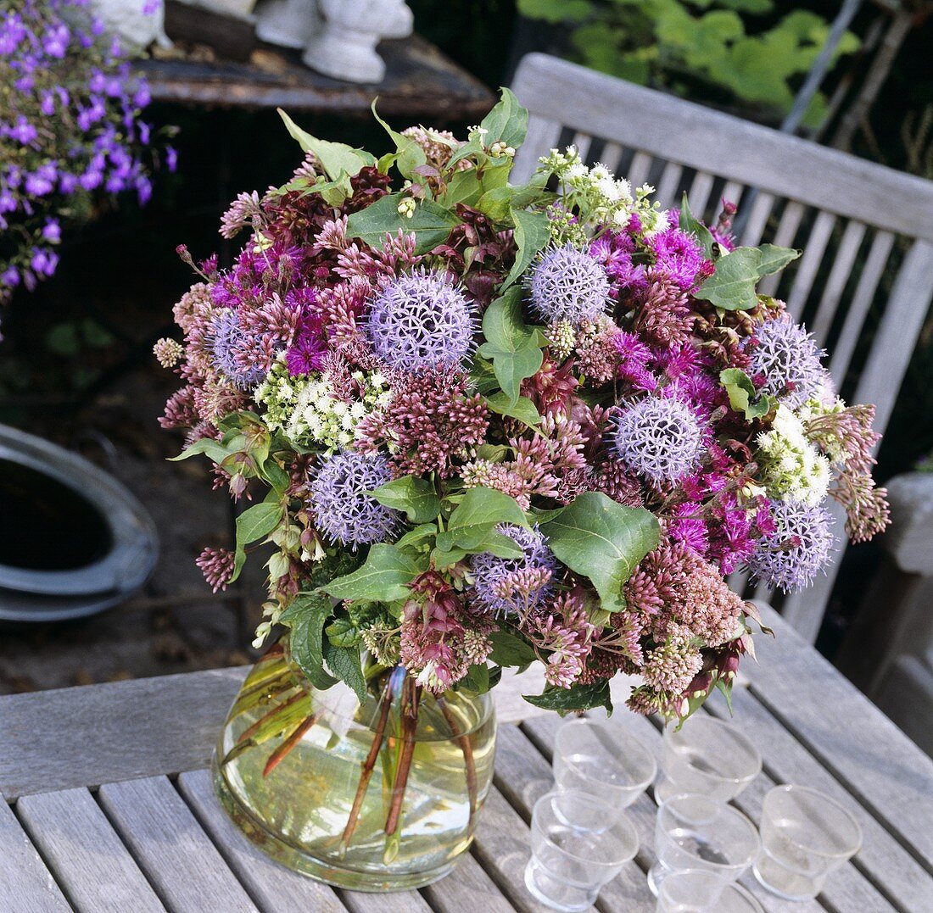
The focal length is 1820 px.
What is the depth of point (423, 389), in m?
0.887
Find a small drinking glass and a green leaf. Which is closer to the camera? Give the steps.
Small drinking glass: pixel (803, 841), depth: about 112.3 cm
Green leaf: pixel (602, 542), depth: about 89.0 cm
Depths: 89.0 < 112.3
Closer to the camera: green leaf
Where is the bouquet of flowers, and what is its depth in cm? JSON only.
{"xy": [509, 420], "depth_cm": 91.1}
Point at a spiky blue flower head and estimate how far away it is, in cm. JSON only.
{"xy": [421, 322], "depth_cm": 88.2}
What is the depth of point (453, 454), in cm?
89.2
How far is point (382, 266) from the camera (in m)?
0.905
